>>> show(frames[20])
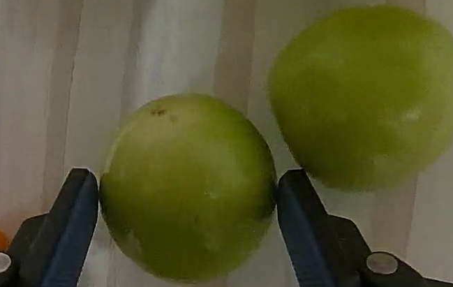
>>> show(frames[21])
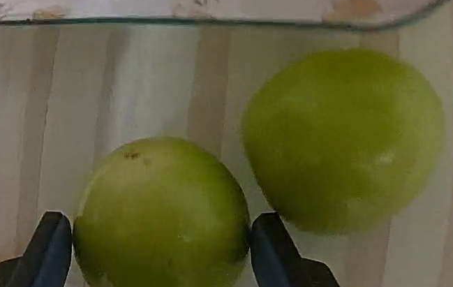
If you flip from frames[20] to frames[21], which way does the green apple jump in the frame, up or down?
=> Down.
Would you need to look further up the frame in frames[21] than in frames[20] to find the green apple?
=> No.
